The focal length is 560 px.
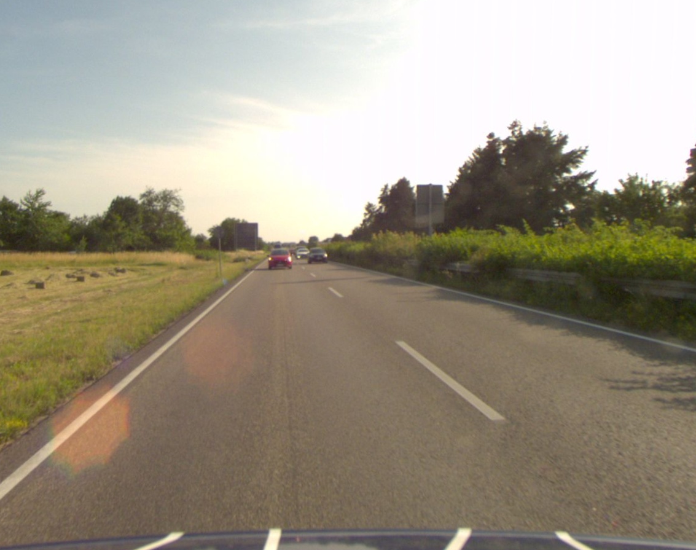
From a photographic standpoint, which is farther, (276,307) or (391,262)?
(391,262)

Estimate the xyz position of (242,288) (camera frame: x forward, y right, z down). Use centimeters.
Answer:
(2209, -437, 53)

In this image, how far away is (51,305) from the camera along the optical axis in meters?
19.1

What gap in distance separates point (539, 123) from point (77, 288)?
182ft

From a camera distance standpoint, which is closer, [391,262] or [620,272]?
[620,272]

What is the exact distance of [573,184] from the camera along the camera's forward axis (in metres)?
64.3

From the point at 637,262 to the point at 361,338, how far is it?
207 inches

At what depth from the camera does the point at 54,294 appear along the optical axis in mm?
23030

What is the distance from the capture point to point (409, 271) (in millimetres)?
26293

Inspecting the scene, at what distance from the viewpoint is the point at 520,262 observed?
16.0 metres

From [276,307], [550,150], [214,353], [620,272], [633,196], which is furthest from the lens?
[550,150]

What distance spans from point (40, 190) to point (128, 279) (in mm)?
42117

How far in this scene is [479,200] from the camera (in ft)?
249

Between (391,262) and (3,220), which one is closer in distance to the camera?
(391,262)

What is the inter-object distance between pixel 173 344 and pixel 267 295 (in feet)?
31.2

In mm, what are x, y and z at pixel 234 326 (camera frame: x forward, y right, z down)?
(11705, -2500, 1083)

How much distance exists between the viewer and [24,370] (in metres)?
7.68

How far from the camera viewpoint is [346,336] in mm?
10253

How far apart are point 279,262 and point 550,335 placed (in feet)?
101

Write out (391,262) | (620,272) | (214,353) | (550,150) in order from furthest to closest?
(550,150) > (391,262) > (620,272) > (214,353)

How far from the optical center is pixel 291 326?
38.0 feet

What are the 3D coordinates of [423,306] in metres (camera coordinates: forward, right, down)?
(14.77, 1.80, 0.77)

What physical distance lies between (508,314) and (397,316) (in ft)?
7.76
